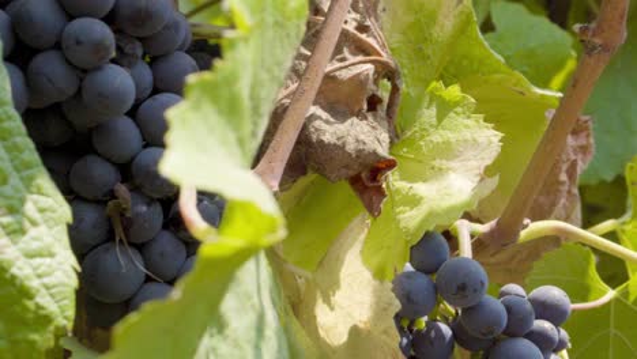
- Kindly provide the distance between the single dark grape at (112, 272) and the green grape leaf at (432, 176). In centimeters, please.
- About 9.8cm.
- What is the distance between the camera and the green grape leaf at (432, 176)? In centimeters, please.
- About 39.7cm.
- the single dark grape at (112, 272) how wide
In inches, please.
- About 0.6in.
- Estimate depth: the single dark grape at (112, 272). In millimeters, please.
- About 342mm.
